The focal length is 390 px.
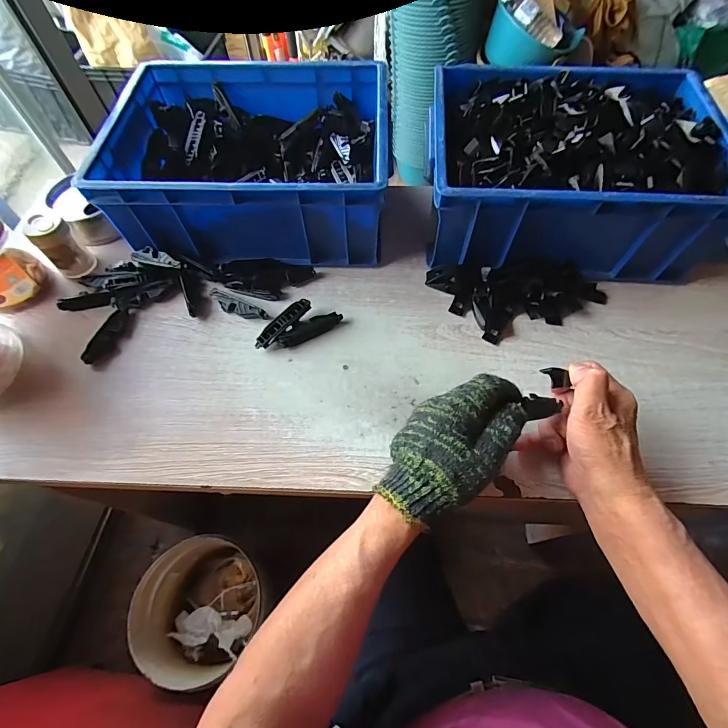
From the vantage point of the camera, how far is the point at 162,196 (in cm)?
42.8

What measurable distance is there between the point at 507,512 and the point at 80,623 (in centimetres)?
110.1

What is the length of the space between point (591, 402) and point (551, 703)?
244mm

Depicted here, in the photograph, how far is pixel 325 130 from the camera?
545 mm

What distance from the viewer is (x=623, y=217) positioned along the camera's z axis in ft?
1.402

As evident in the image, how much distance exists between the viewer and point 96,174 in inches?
17.28

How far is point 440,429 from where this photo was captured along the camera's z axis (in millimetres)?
324

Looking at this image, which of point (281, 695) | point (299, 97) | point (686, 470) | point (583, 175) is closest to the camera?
point (281, 695)

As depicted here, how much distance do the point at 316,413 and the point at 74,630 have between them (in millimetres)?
982

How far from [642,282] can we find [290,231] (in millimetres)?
456

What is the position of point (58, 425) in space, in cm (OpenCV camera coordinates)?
(-33.4, 6.7, 42.4)

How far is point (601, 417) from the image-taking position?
31.9cm

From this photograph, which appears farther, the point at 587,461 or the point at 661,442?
the point at 661,442

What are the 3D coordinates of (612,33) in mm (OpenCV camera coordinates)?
(997, -1325, 1554)

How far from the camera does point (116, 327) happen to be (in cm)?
46.8

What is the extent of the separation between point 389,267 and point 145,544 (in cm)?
100.4

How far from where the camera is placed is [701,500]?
14.72 inches

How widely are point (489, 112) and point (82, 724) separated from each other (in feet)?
4.138

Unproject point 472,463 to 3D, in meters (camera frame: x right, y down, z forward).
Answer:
(0.087, 0.080, 0.312)

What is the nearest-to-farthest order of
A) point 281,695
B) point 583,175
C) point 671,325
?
1. point 281,695
2. point 583,175
3. point 671,325

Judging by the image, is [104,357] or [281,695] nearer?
[281,695]

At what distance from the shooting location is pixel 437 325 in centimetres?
47.7

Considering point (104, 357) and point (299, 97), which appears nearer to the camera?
point (104, 357)
